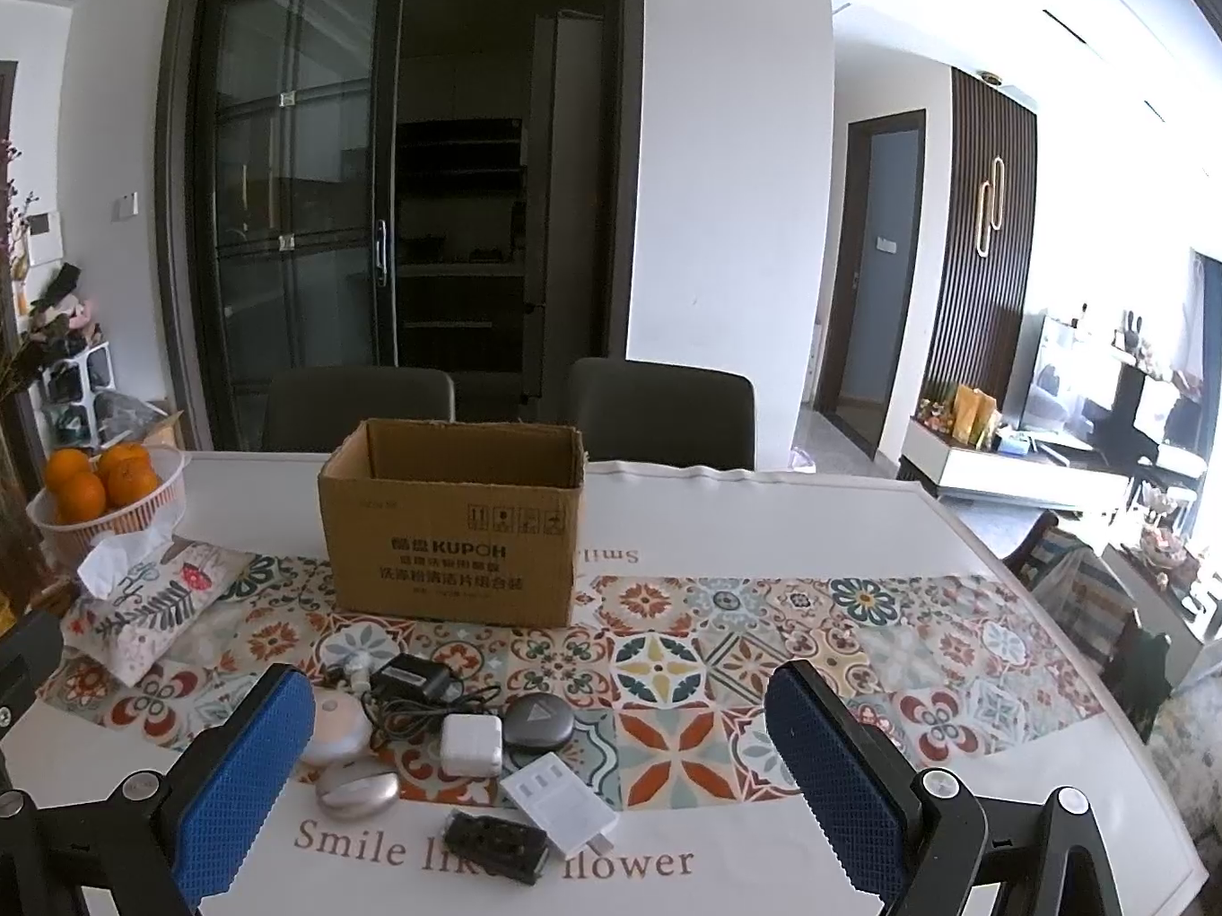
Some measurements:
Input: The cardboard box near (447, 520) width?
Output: 0.228 metres.
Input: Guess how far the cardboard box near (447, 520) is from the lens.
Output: 0.466 metres.
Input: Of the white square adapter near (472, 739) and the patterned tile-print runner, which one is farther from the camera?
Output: The patterned tile-print runner.
